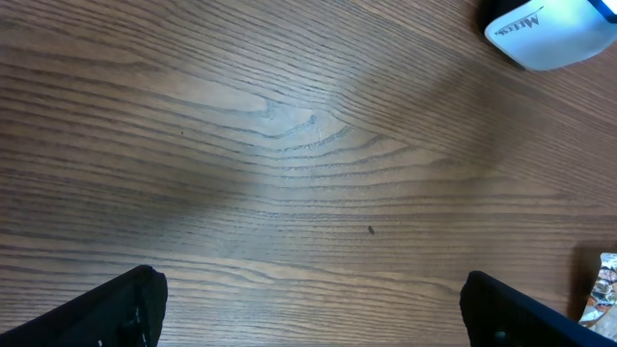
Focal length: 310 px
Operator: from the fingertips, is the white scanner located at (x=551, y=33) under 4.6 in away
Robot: no
